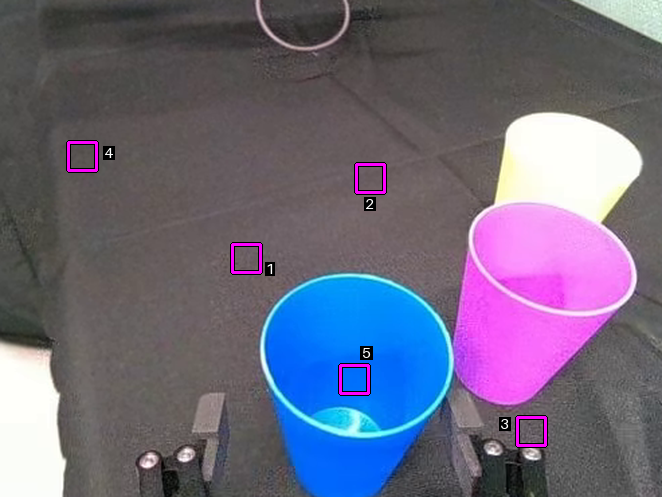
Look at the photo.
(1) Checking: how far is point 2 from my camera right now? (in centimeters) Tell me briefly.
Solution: Roughly 37.6 centimeters from the viewpoint.
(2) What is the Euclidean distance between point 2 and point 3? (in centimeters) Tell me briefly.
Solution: About 19.6 centimeters, straight-line.
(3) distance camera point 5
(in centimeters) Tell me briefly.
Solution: 23.5 centimeters, roughly.
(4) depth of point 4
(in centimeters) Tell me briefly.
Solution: The depth is 37.7 centimeters.
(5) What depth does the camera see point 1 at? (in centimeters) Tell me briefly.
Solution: About 31.5 centimeters.
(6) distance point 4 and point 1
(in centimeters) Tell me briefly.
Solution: Somewhere around 16.4 centimeters.
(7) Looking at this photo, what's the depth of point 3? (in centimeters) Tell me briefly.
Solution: The camera is 24.9 centimeters from point 3.
